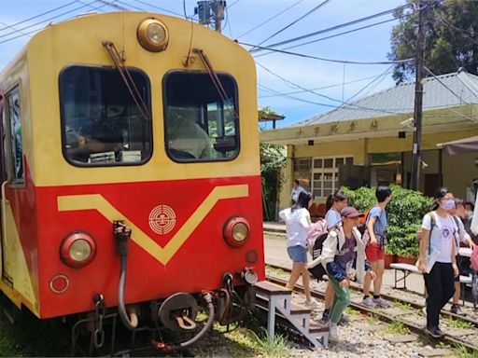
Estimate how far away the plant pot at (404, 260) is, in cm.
1098.4
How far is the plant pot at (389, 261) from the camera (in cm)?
1125.0
